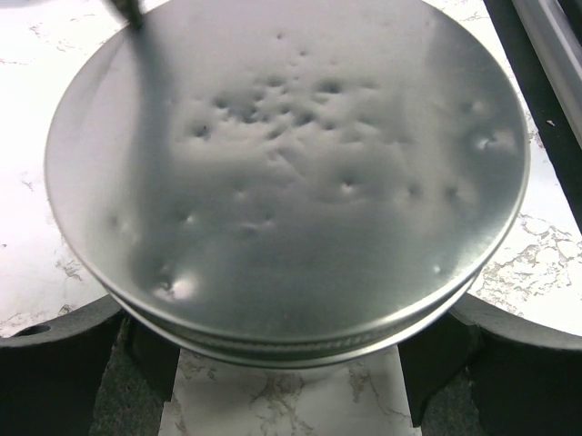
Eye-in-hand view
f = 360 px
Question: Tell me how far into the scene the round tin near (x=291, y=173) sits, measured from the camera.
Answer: 5.9 centimeters.

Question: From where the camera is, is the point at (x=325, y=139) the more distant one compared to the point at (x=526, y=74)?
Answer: No.

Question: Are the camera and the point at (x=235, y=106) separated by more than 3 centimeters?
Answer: Yes.

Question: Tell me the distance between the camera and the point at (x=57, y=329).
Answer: 7.1 centimeters.

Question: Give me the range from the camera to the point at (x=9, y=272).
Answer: 15.3 centimeters.

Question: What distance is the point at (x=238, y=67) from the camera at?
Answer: 6.8 centimeters.

